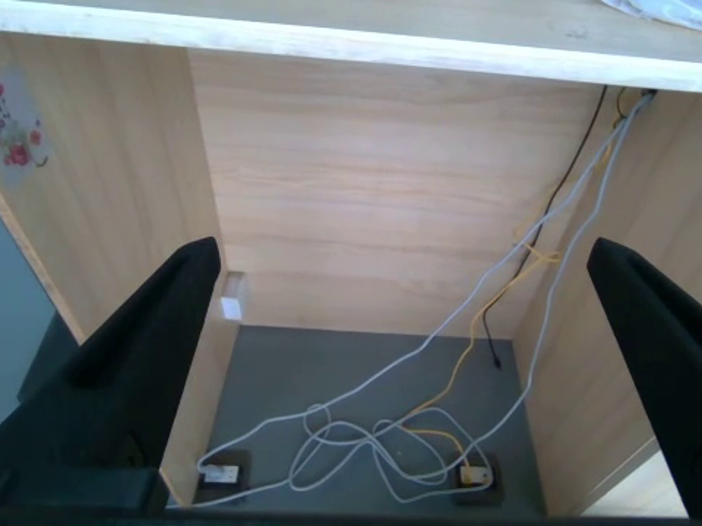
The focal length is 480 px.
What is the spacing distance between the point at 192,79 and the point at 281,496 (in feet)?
2.676

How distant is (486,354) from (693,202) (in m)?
0.674

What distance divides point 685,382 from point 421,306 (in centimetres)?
113.9

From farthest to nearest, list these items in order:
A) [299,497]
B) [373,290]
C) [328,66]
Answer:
[373,290] > [299,497] > [328,66]

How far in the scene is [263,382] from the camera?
3.885 feet

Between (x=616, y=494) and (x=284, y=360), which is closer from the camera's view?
(x=616, y=494)

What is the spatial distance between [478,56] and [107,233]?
1.590 ft

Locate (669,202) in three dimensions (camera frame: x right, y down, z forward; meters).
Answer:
(0.469, -0.089, 0.712)

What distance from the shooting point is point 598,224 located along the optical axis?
89.4cm

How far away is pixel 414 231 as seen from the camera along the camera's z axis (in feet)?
3.438

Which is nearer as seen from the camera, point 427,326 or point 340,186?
point 340,186

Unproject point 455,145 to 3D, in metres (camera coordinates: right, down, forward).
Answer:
(0.192, -0.211, 0.901)

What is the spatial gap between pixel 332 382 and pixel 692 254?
31.24 inches

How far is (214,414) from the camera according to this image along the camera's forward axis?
1.119 meters

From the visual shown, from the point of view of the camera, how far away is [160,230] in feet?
2.466

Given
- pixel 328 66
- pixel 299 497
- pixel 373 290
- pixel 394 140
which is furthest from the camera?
pixel 373 290

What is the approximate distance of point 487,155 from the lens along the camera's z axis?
0.913 metres

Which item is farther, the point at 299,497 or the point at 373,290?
the point at 373,290

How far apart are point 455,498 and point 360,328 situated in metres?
0.457

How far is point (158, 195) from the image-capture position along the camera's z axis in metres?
0.739

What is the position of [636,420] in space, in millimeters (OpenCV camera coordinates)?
(449, 247, 753)

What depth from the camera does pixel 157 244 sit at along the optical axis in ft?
2.455

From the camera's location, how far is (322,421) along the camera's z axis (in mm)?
1124
